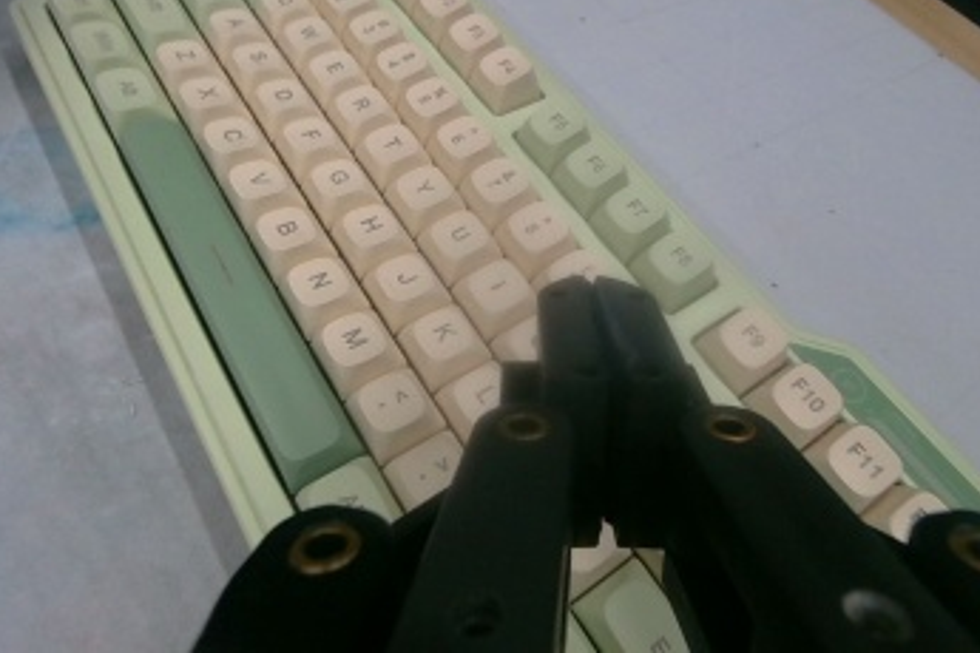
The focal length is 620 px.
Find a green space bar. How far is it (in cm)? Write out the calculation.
Location: (311, 441)
Edge pixels: (199, 311), (264, 276)
Span in the image = sqrt((264 - 199)^2 + (311 - 276)^2) = 74 px
Actual span: about 1.7 cm
Distance = focal length * actual span / span in the image = 620 * 1.7 / 74 = 14.2 cm
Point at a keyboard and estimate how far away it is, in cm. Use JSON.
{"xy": [356, 177], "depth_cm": 17.2}
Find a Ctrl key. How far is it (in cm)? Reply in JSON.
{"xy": [626, 614], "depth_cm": 12.4}
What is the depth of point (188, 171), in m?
0.167
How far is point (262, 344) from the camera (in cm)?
14.4
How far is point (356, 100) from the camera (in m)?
0.187
